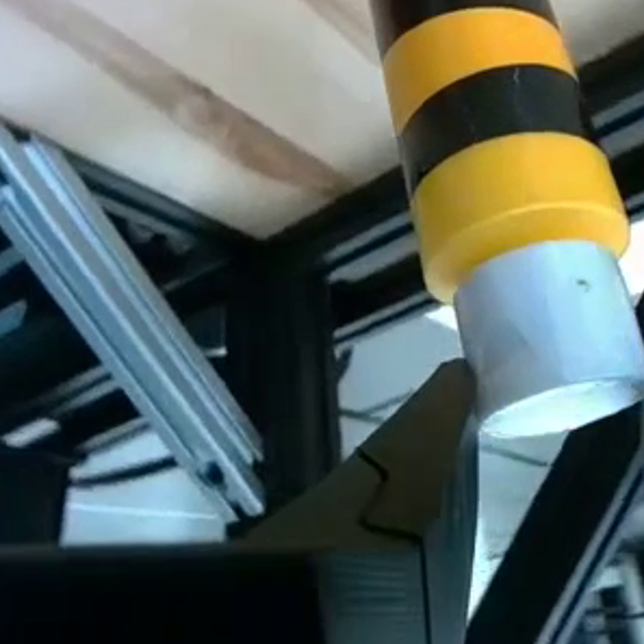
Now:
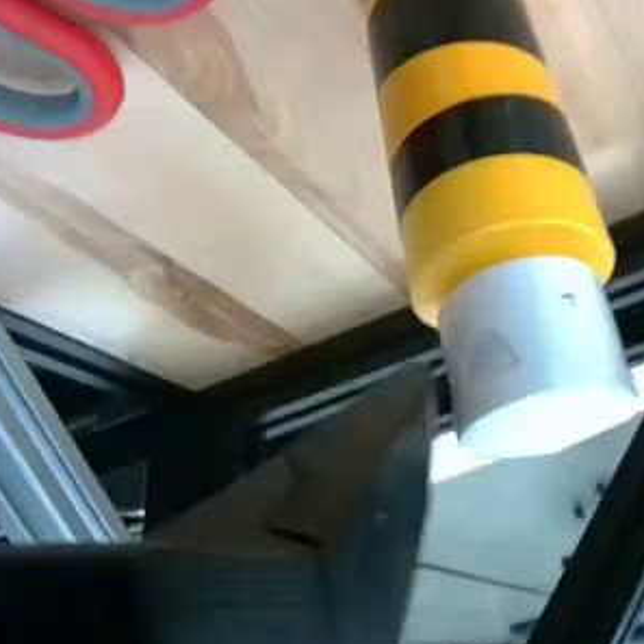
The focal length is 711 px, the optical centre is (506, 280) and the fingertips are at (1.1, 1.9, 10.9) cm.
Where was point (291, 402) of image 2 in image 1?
[347, 241]
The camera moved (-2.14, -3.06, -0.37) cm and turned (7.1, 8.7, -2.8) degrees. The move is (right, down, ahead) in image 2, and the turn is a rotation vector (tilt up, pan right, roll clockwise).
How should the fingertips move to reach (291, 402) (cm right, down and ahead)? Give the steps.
Same point in image 1: (347, 241)
Lens distortion: small
Without the rotation = (347, 241) rotated by (-7.1, -8.7, 2.8) degrees = (229, 319)
Shift in y = 319 - 402 = -83 px
Pixels from centre = 319 - 280 = 39 px
Depth = (focal length * move down - pixels from centre * move ahead) / shift = (711 * (-3.06) - 39 * (-0.37)) / (-83) = (-2175.66 - (-14.43)) / (-83) = -2161.23 / (-83) = 26.0 cm
Right of the camera = (x - centre x) * depth / focal length = (291 - 506) * 26.0 / 711 = -7.9 cm
Down from the camera = (y - centre y) * depth / focal length = (402 - 280) * 26.0 / 711 = 4.5 cm
Offset = (right, down, depth) - fingertips = (-7.9, 4.5, 26.0) - (1.1, 1.9, 10.9) = (-9.0, 2.6, 15.1) cm
If I closed now, would that point be between the fingertips? no
